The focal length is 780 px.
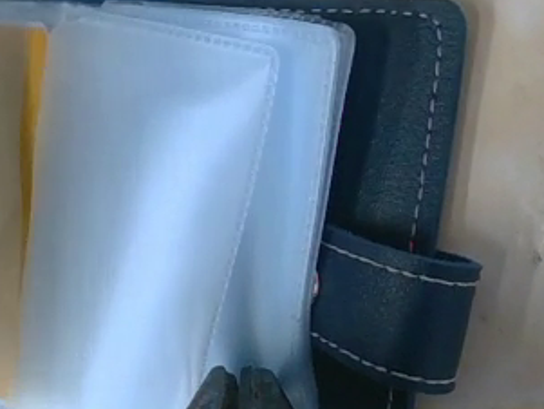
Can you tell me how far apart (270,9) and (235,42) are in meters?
0.012

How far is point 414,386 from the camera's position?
0.434 ft

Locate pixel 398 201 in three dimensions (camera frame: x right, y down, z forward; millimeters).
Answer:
(22, 0, 136)

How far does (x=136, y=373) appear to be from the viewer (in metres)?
0.156

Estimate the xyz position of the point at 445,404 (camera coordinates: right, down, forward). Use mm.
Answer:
(31, 35, 136)

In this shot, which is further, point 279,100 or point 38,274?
point 38,274

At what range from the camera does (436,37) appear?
13.2cm

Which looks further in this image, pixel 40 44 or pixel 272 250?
pixel 40 44

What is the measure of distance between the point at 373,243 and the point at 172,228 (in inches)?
1.55

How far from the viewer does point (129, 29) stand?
15.4 centimetres

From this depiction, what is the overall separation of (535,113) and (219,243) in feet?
0.194

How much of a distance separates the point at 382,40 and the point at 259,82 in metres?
0.022

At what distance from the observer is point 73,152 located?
16.2 cm

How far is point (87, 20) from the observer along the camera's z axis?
6.39 inches

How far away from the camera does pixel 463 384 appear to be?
0.134 metres

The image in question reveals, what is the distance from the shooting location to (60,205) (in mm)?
164

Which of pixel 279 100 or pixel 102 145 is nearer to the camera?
pixel 279 100

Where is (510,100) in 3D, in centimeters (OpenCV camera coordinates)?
(3.9, -1.7, 12.9)

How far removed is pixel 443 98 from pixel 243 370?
0.192 ft

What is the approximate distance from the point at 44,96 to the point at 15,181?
23mm

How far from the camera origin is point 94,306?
0.525 ft
